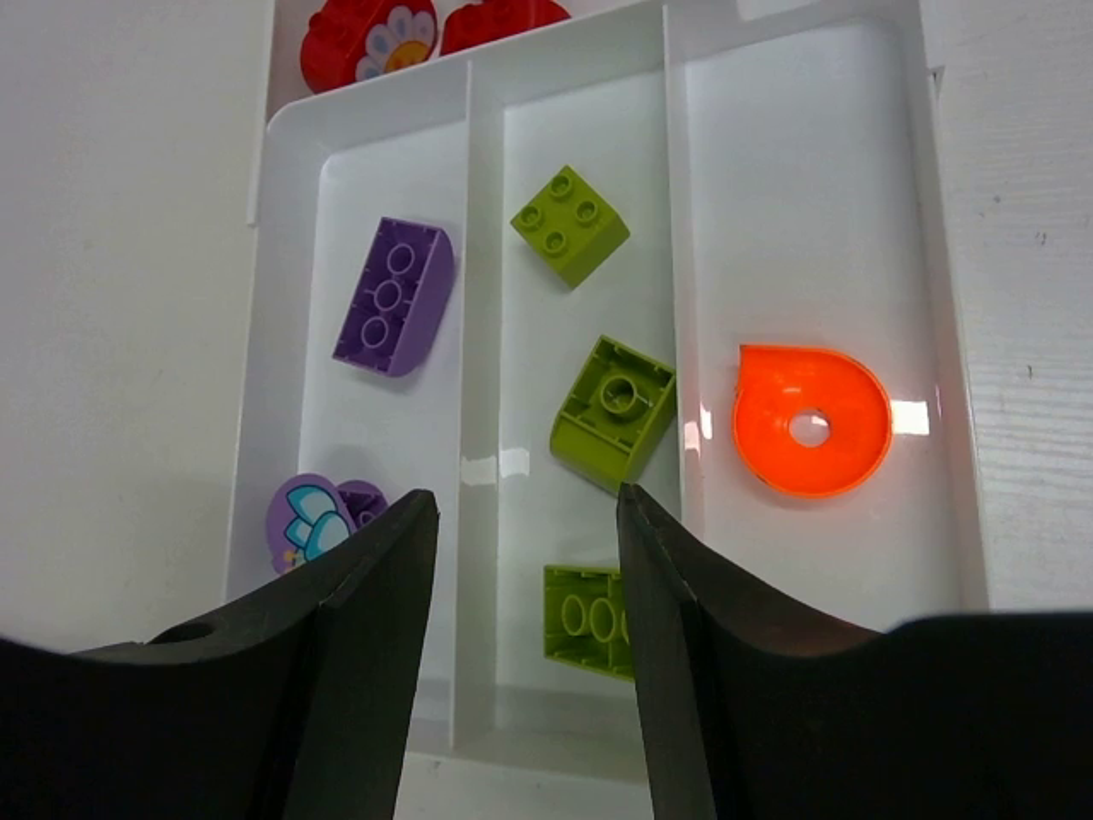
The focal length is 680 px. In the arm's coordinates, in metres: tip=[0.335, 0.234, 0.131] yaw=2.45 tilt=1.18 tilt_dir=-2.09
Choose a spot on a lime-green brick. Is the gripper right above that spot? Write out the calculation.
Lime-green brick: pixel (571, 226)
Where the gripper would land: (646, 538)
Gap right in the image ~ -0.016 m
Gap up in the image ~ 0.114 m
Image right, in the arm's axes = (cos(yaw), sin(yaw)) = (cos(2.45), sin(2.45)) = (-0.770, 0.638)
Image up, in the arm's axes = (-sin(yaw), cos(yaw)) = (-0.638, -0.770)
Move = gap right * image right + gap up * image up = -0.016 * (-0.770, 0.638) + 0.114 * (-0.638, -0.770) = (-0.060, -0.098) m
Goal = tip + move = (0.335, 0.234) + (-0.060, -0.098) = (0.275, 0.136) m
Length of the move = sqrt((-0.060)**2 + (-0.098)**2) = 0.115 m
Lined up (within 0.02 m)? 0.115 >= 0.02, so no
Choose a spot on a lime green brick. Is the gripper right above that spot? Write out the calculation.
Lime green brick: pixel (586, 632)
Where the gripper would land: (646, 538)
Gap right in the image ~ -0.015 m
Gap up in the image ~ -0.031 m
Image right, in the arm's axes = (cos(yaw), sin(yaw)) = (cos(2.45), sin(2.45)) = (-0.770, 0.638)
Image up, in the arm's axes = (-sin(yaw), cos(yaw)) = (-0.638, -0.770)
Move = gap right * image right + gap up * image up = -0.015 * (-0.770, 0.638) + (-0.031) * (-0.638, -0.770) = (0.031, 0.014) m
Goal = tip + move = (0.335, 0.234) + (0.031, 0.014) = (0.366, 0.248) m
Length of the move = sqrt(0.031**2 + 0.014**2) = 0.034 m
Lined up (within 0.02 m)? 0.034 >= 0.02, so no
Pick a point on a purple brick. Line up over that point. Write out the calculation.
Purple brick: pixel (393, 320)
Where the gripper would land: (646, 538)
Gap right in the image ~ -0.095 m
Gap up in the image ~ 0.091 m
Image right, in the arm's axes = (cos(yaw), sin(yaw)) = (cos(2.45), sin(2.45)) = (-0.770, 0.638)
Image up, in the arm's axes = (-sin(yaw), cos(yaw)) = (-0.638, -0.770)
Move = gap right * image right + gap up * image up = -0.095 * (-0.770, 0.638) + 0.091 * (-0.638, -0.770) = (0.015, -0.131) m
Goal = tip + move = (0.335, 0.234) + (0.015, -0.131) = (0.350, 0.103) m
Length of the move = sqrt(0.015**2 + (-0.131)**2) = 0.132 m
Lined up already (within 0.02 m)? 0.132 >= 0.02, so no
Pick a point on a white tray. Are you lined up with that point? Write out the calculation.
White tray: pixel (760, 152)
Where the gripper would land: (646, 538)
Gap right in the image ~ 0.054 m
Gap up in the image ~ 0.139 m
Image right, in the arm's axes = (cos(yaw), sin(yaw)) = (cos(2.45), sin(2.45)) = (-0.770, 0.638)
Image up, in the arm's axes = (-sin(yaw), cos(yaw)) = (-0.638, -0.770)
Move = gap right * image right + gap up * image up = 0.054 * (-0.770, 0.638) + 0.139 * (-0.638, -0.770) = (-0.130, -0.073) m
Goal = tip + move = (0.335, 0.234) + (-0.130, -0.073) = (0.205, 0.161) m
Length of the move = sqrt((-0.130)**2 + (-0.073)**2) = 0.149 m
Lined up (within 0.02 m)? 0.149 >= 0.02, so no
